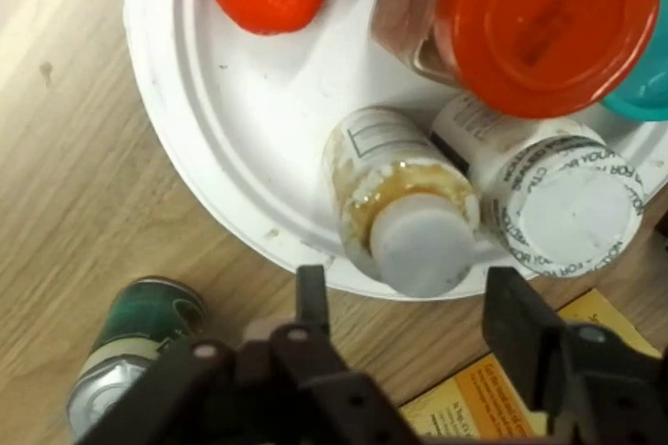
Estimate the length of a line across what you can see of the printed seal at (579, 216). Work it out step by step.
Physical size ≈ 4.0 cm
Edge pixels: (510, 163), (622, 250)
Size in pixels = √((622 - 510)² + (250 - 163)²) = 142 px
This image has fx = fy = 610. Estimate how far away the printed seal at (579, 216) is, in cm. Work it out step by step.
Depth = focal length · physical size / size in pixels = 610 · 4.0 / 142 = 17.2 cm
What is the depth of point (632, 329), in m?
0.24
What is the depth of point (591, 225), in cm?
16.8
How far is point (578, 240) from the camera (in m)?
0.17
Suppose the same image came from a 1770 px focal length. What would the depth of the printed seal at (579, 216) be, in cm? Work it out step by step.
Depth = focal length · physical size / size in pixels = 1770 · 4.0 / 142 = 49.9 cm
